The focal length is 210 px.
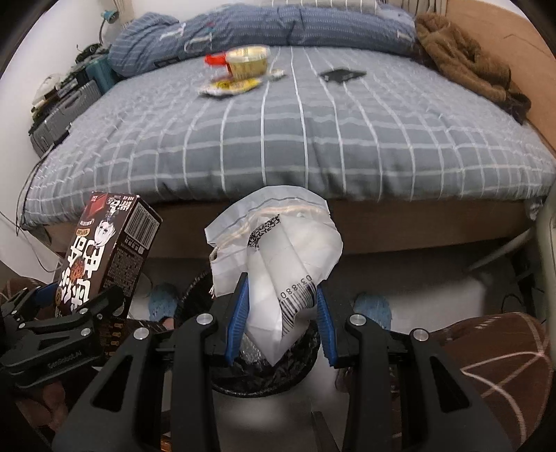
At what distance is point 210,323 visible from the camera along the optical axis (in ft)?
0.239

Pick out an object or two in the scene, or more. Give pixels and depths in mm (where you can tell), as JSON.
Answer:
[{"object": "bed", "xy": [312, 138], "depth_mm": 234}, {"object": "yellow wrapper", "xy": [229, 85], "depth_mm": 340}, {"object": "red scrap", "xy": [215, 59], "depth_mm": 313}, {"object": "box", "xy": [107, 243], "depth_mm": 119}, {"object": "brown garment", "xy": [466, 66]}, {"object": "crumpled white plastic bag", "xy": [278, 236], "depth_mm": 128}]

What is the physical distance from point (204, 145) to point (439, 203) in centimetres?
36.5

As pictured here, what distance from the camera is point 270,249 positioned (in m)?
0.124

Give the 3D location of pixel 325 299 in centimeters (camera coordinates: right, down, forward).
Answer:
(1.9, 3.3, 9.3)

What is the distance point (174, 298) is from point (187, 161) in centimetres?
54.8

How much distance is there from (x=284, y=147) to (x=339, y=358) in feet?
0.715

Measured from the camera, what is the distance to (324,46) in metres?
0.680

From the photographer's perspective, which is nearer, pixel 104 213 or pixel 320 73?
pixel 104 213

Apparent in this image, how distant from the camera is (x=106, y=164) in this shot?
245mm

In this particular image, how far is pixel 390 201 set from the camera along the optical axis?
0.942ft

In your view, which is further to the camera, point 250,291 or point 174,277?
point 174,277

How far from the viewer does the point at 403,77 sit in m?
0.391

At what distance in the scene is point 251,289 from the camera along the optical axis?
11.2 centimetres

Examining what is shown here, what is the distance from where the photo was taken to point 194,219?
12.89 inches

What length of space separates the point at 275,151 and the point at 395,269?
2.001ft

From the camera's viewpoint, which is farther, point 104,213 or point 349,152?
point 349,152

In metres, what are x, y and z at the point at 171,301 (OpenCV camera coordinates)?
(-0.363, 0.242, 0.596)
